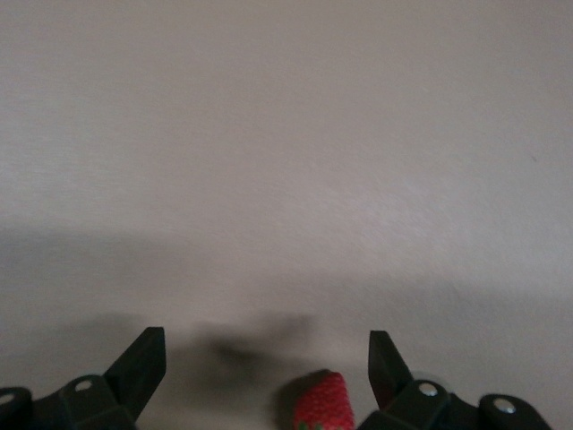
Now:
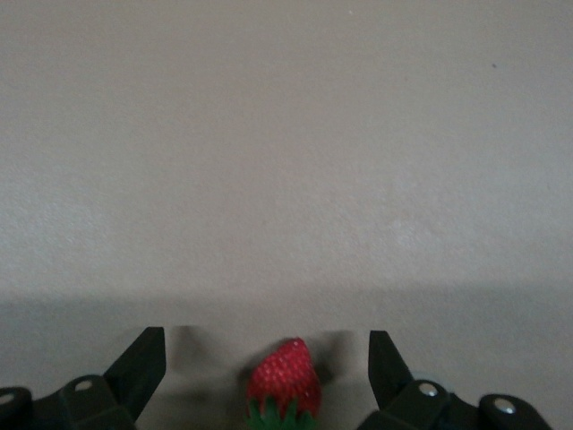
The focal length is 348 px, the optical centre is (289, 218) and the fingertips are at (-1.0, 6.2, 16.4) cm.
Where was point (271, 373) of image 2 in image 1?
[319, 404]
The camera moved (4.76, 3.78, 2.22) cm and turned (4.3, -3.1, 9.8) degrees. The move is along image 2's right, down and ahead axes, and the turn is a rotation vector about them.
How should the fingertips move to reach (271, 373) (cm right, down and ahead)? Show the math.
Match in image 1: (319, 404)
Lens distortion: small
With the camera's turn undone = (319, 404) rotated by (-4.3, 3.1, -9.8) degrees = (375, 431)
Parallax in x = 375 - 271 = 104 px
Pixels from centre = 375 - 289 = 86 px
Depth = (focal length × move right - pixels from centre × move ahead) / parallax = (348 × 4.76 - 86 × 2.22) / 104 = (1656.48 - 190.92) / 104 = 1465.56 / 104 = 14.1 cm
Right of the camera = (x - centre x) × depth / focal length = (271 - 289) × 14.1 / 348 = -0.7 cm
Down from the camera = (y - centre y) × depth / focal length = (373 - 218) × 14.1 / 348 = 6.3 cm
From the fingertips = (right, down, depth) - fingertips = (-0.7, 6.3, 14.1) - (-1.0, 6.2, 16.4) = (0.3, 0.1, -2.3) cm
Would the fingertips close on that exact spot? yes
